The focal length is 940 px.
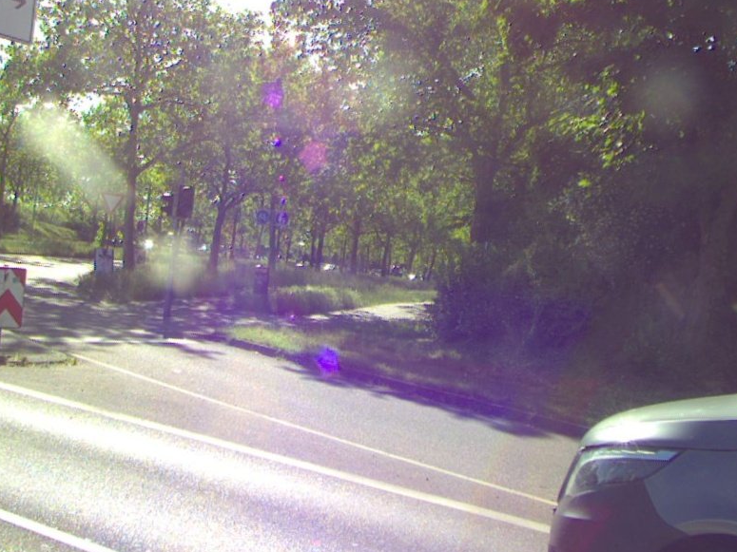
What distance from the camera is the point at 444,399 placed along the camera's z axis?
13.3 metres

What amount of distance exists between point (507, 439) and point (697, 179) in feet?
16.1

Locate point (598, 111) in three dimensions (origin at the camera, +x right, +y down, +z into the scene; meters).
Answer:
(4.04, -2.81, 17.13)

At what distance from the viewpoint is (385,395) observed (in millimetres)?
13216

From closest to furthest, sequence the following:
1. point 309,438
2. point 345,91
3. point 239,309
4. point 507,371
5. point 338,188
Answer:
point 309,438
point 507,371
point 239,309
point 338,188
point 345,91

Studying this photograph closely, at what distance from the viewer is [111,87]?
120 feet

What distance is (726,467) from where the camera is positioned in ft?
12.5

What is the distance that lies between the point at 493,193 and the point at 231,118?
10.0 m

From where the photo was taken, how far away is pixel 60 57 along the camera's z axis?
33.6 meters

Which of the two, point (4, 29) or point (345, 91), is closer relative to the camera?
point (4, 29)

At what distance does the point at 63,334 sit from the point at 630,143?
952 centimetres

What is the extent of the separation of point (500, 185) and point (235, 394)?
1193 inches

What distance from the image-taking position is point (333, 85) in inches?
1174

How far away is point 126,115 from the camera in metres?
40.6

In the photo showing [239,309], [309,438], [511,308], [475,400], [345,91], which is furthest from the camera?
[345,91]

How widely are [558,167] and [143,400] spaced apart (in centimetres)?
871

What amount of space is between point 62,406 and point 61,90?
26.3m

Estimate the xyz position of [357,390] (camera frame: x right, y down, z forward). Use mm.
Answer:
(-189, 1565, 13273)

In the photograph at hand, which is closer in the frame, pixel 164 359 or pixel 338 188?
pixel 164 359

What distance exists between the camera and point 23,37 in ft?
43.5

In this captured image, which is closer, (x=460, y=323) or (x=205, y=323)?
(x=460, y=323)

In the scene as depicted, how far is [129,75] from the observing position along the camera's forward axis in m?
32.9

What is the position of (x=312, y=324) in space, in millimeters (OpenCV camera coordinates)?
(-1468, 1184, 23931)
